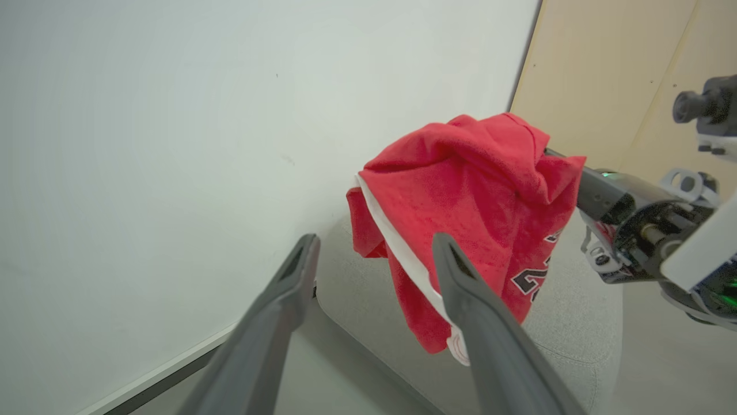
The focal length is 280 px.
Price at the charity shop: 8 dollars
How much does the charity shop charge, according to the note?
The charity shop charges 8 dollars.
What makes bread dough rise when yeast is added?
Carbon dioxide gas from the yeast
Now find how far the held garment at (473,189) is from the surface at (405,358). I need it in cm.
43.1 cm
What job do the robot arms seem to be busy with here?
Handling a piece of clothing
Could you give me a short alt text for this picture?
A robot arm holds up a red garment with a white stripe near a pale wall.
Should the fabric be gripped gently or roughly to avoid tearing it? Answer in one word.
Gently
